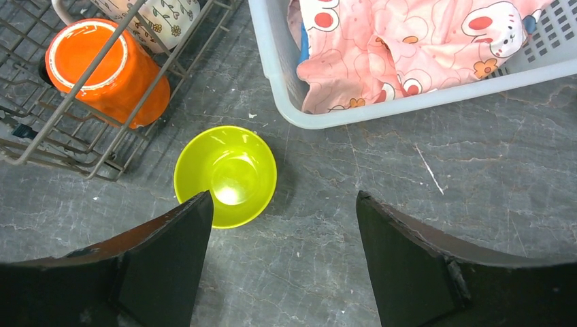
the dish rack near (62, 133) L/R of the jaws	left
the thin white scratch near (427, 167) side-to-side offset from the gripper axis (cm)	17.3 to the right
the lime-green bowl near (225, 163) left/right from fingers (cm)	7.5 to the left
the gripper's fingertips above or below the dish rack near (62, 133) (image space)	below
